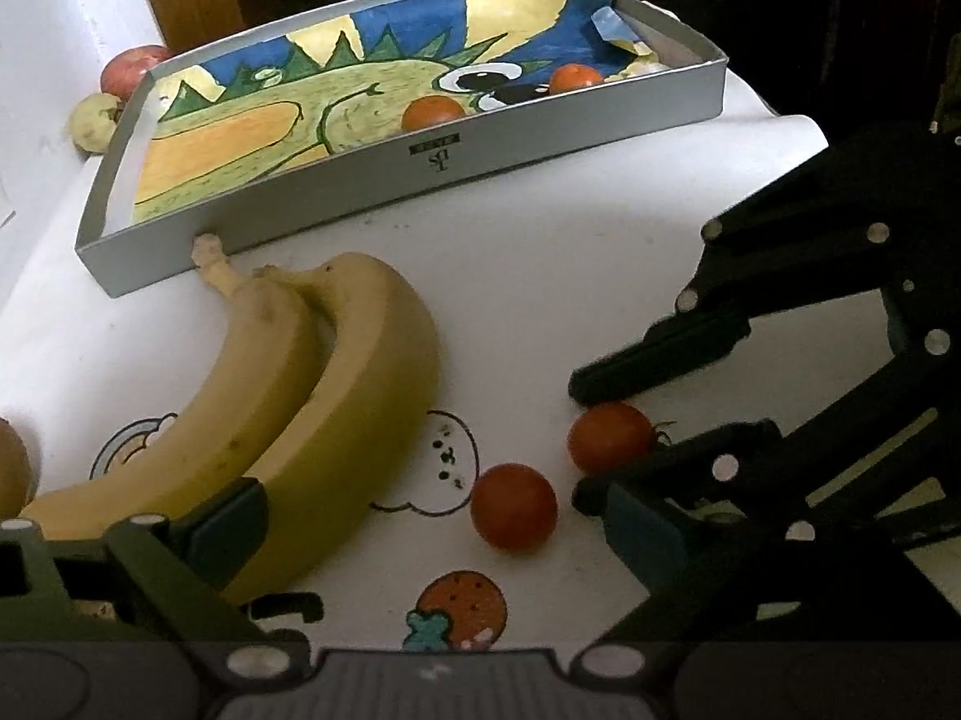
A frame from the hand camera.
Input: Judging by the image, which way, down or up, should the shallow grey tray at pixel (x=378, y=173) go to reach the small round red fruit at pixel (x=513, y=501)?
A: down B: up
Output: A
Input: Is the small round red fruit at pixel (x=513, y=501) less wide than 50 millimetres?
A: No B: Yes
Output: B
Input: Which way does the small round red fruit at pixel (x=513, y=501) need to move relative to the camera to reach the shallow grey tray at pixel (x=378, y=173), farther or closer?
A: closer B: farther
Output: B
